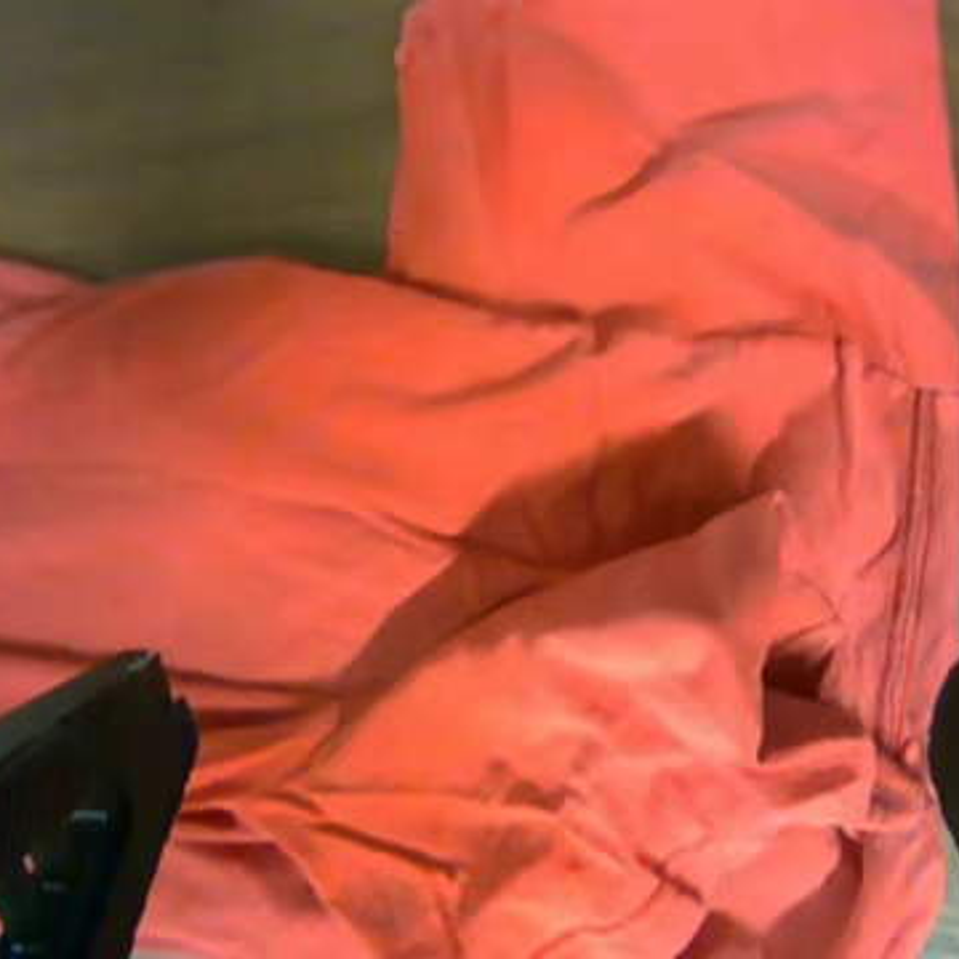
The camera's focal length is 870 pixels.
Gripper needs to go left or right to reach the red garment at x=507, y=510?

Left.

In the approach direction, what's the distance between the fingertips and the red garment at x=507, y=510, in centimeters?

21.1 cm.

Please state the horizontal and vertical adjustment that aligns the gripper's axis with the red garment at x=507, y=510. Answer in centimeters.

Left by 1.9 cm, down by 7.1 cm.

